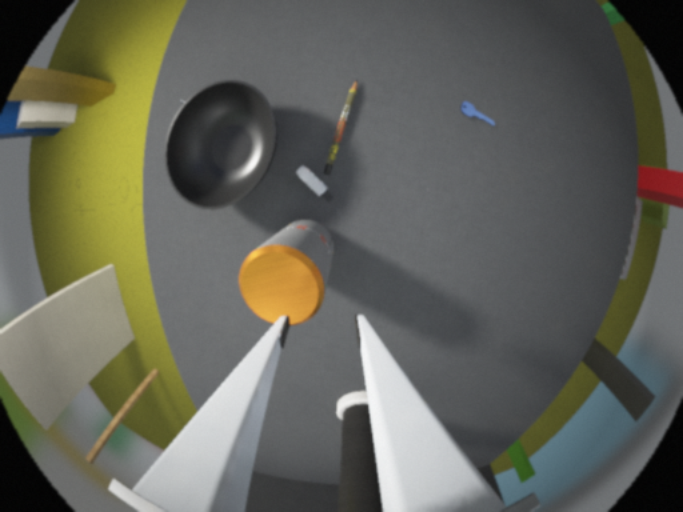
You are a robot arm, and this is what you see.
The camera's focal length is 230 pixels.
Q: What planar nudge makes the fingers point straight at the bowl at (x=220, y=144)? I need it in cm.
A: left 13.3 centimeters, up 13.8 centimeters
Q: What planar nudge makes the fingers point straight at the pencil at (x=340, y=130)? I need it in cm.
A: right 1.5 centimeters, up 14.1 centimeters
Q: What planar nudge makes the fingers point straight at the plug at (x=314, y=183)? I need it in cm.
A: left 1.4 centimeters, up 8.0 centimeters
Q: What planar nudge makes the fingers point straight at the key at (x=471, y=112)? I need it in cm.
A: right 17.6 centimeters, up 18.2 centimeters
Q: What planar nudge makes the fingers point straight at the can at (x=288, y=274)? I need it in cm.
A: left 2.4 centimeters, up 1.9 centimeters
